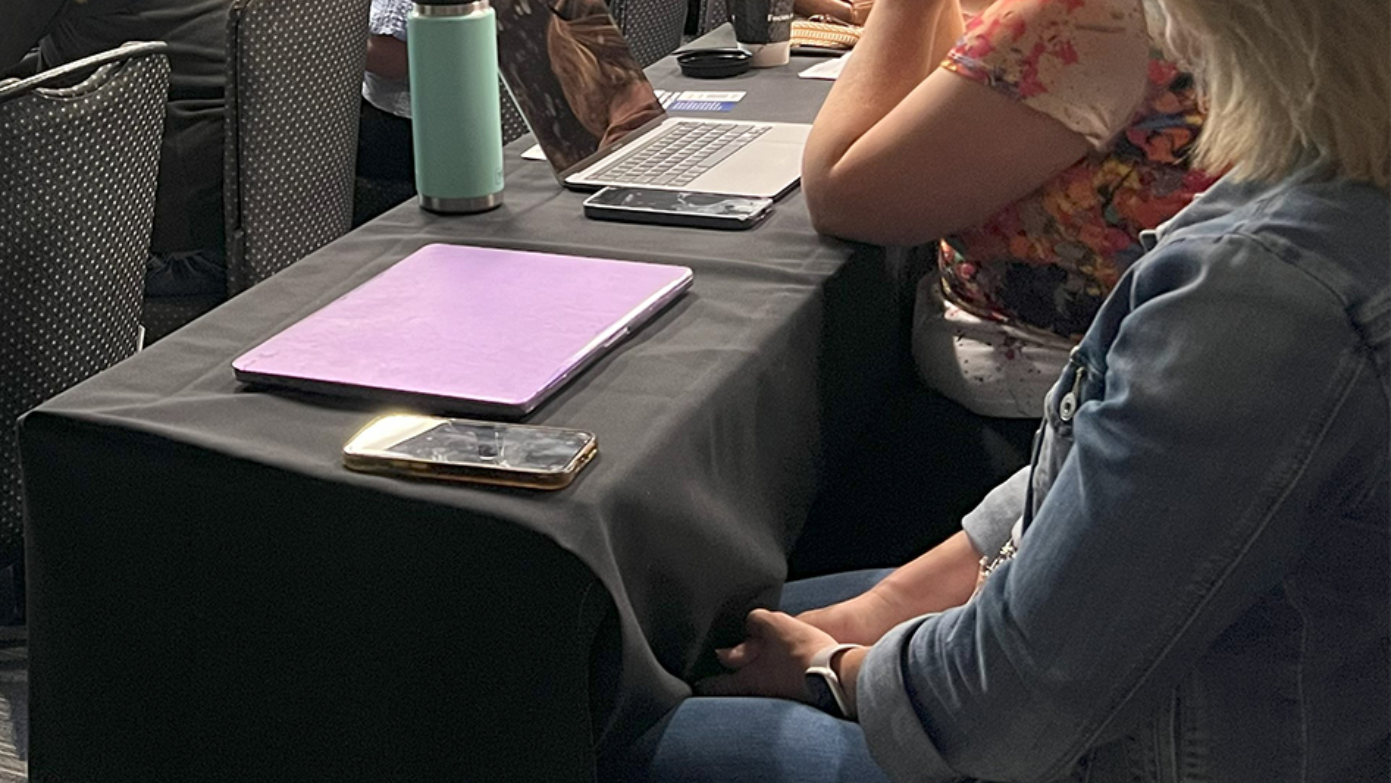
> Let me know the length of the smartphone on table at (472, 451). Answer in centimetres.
16 centimetres
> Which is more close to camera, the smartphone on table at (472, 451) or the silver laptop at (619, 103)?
the smartphone on table
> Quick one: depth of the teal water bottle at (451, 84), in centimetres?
215 centimetres
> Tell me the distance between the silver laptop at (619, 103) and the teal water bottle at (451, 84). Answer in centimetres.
26 centimetres
